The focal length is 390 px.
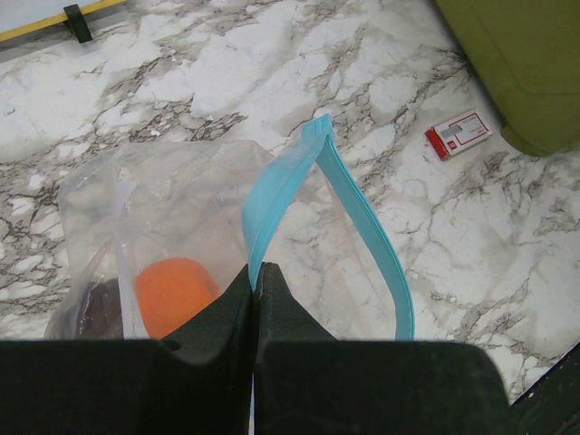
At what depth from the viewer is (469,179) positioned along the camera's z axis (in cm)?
43.9

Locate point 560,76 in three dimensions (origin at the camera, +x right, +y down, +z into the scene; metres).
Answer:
(0.253, -0.132, 0.372)

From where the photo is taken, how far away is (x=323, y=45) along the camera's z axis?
1.460ft

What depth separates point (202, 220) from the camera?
36.0cm

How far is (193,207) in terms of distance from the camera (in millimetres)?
363

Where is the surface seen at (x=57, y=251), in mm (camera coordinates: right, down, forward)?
(-195, 29, 322)

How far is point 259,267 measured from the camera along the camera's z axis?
0.123 m

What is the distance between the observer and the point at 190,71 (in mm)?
398

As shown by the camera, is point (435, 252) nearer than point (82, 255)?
No

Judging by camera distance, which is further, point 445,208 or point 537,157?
point 537,157

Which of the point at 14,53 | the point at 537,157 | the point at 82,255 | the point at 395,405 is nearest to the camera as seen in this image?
the point at 395,405

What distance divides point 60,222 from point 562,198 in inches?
20.92

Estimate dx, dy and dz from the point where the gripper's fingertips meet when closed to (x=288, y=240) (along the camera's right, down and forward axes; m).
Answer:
(0.010, 0.001, 0.222)

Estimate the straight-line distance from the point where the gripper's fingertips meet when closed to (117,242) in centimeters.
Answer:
22.9

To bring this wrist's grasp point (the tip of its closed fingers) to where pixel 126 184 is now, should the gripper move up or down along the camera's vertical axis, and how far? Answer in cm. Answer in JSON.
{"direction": "up", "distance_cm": 5.1}

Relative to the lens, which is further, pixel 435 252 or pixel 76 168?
pixel 435 252

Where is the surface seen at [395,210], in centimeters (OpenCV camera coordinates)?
(10.8, -0.7, 40.7)

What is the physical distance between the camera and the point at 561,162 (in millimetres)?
478

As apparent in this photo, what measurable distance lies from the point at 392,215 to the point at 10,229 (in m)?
0.350

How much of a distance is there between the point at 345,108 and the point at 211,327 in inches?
14.97

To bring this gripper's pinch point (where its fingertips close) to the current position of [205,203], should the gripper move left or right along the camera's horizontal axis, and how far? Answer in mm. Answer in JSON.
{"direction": "left", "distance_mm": 67}

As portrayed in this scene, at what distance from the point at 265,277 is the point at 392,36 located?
17.33 inches

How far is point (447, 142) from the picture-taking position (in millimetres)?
428

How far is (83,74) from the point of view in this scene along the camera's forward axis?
0.370 m

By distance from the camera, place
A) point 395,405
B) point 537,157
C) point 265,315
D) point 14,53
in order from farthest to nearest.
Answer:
point 537,157, point 14,53, point 265,315, point 395,405

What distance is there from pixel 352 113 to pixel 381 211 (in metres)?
0.112
